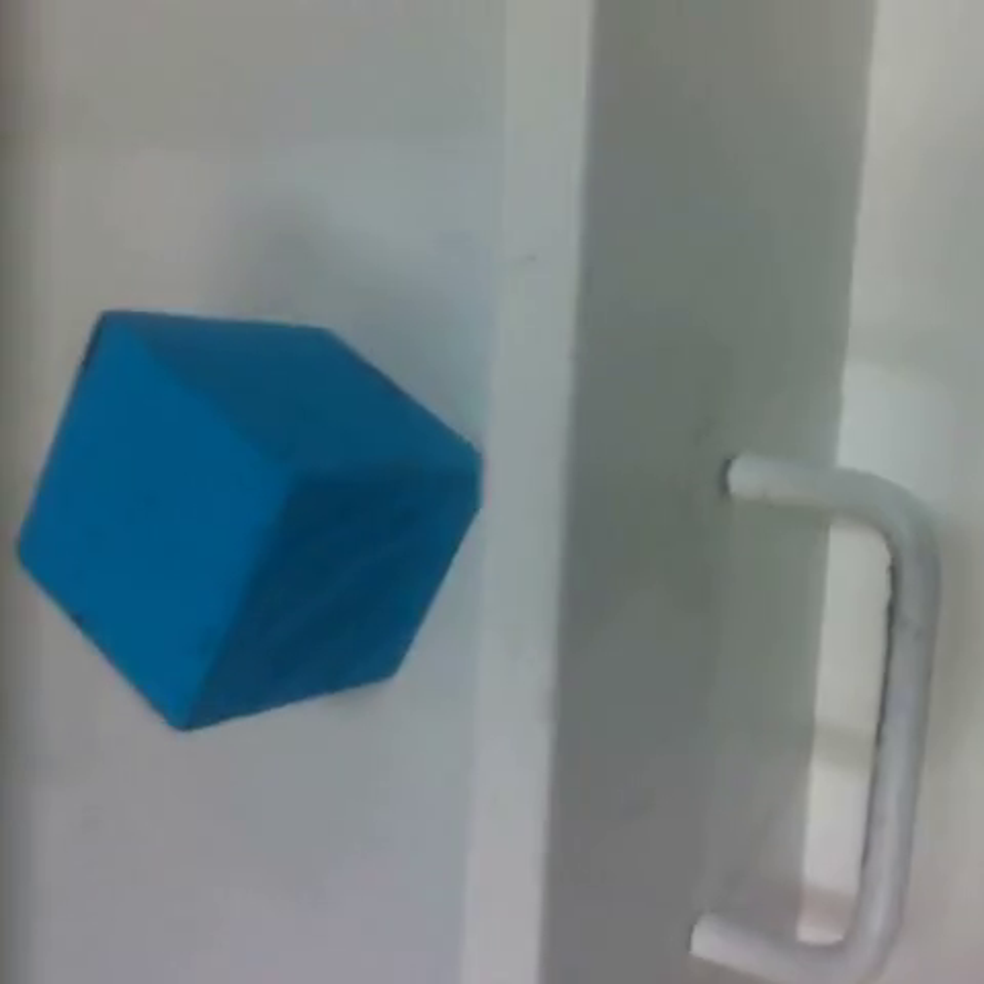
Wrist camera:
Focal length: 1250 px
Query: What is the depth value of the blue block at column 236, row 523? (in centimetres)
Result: 18.8 cm from the camera.
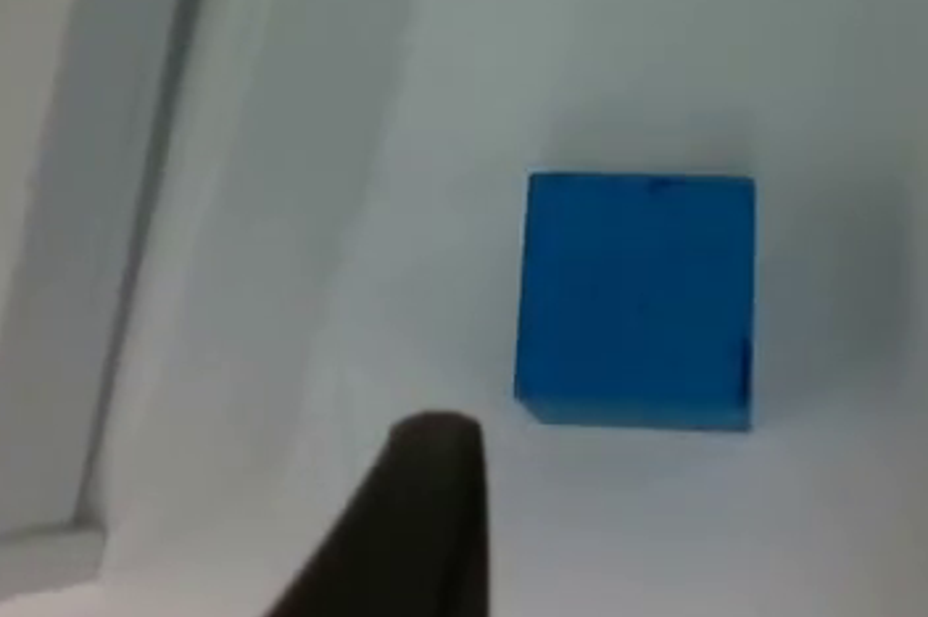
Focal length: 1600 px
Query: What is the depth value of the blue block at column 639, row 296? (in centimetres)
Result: 34.2 cm from the camera.
